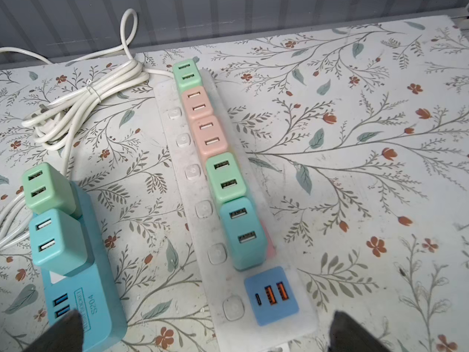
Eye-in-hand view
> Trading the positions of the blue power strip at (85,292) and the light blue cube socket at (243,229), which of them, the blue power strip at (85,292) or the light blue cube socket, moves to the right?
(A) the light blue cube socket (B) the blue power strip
(B)
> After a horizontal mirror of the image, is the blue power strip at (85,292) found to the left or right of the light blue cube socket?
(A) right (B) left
(A)
